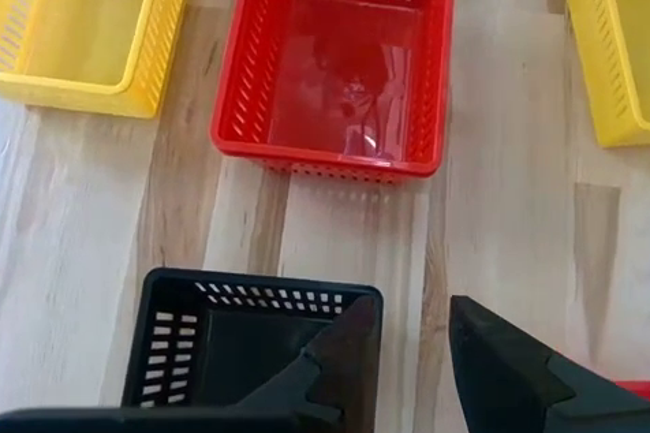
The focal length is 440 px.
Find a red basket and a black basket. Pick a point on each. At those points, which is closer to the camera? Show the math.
Red basket: pixel (335, 92), depth ≈ 29.3 cm
Black basket: pixel (228, 325), depth ≈ 25.8 cm
Depths: 25.8 < 29.3
Closer: black basket
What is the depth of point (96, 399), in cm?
24.6
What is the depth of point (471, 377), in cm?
8.7
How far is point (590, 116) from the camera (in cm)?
30.4
